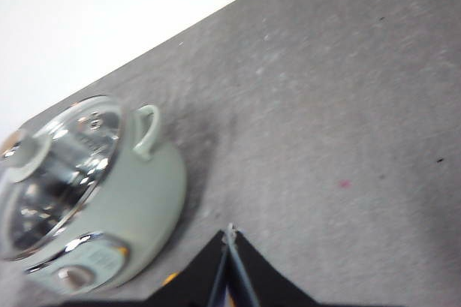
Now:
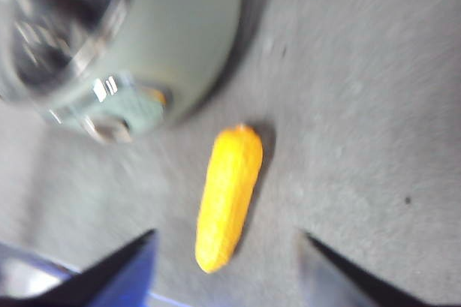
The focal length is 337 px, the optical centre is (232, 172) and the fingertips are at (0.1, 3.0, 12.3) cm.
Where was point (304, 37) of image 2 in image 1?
[230, 205]
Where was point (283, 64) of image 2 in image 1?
[217, 224]
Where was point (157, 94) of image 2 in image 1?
[120, 248]
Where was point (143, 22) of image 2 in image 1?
[111, 197]
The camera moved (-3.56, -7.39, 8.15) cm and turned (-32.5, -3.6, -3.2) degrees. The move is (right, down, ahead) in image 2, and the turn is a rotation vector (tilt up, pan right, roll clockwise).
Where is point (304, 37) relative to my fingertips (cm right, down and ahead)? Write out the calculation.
In image 1: (230, 205)
Lens distortion: small
With the camera's turn undone = (230, 205) rotated by (32.5, 3.6, 3.2) degrees = (257, 1)
Parallax in x = 257 − 304 = -47 px
Pixels from centre = 257 − 232 = 25 px
Depth = (focal length × move right − pixels from centre × move ahead) / parallax = (337 × (-3.56) − 25 × 8.15) / (-47) = (-1199.72 − 203.75) / (-47) = -1403.47 / (-47) = 29.9 cm
Right of the camera = (x − centre x) × depth / focal length = (304 − 232) × 29.9 / 337 = 6.4 cm
Down from the camera = (y − centre y) × depth / focal length = (37 − 172) × 29.9 / 337 = -12.0 cm
Offset = (right, down, depth) − fingertips = (6.4, -12.0, 29.9) − (0.1, 3.0, 12.3) = (6.3, -15.0, 17.6) cm
Between the fingers? no
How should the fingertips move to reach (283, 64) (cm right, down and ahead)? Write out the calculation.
In image 1: (217, 224)
Lens distortion: small
With the camera's turn undone = (217, 224) rotated by (32.5, 3.6, 3.2) degrees = (241, 24)
Parallax in x = 241 − 283 = -42 px
Pixels from centre = 241 − 232 = 9 px
Depth = (focal length × move right − pixels from centre × move ahead) / parallax = (337 × (-3.56) − 9 × 8.15) / (-42) = (-1199.72 − 73.35) / (-42) = -1273.07 / (-42) = 30.3 cm
Right of the camera = (x − centre x) × depth / focal length = (283 − 232) × 30.3 / 337 = 4.6 cm
Down from the camera = (y − centre y) × depth / focal length = (64 − 172) × 30.3 / 337 = -9.7 cm
Offset = (right, down, depth) − fingertips = (4.6, -9.7, 30.3) − (0.1, 3.0, 12.3) = (4.5, -12.7, 18.0) cm
Between the fingers? no
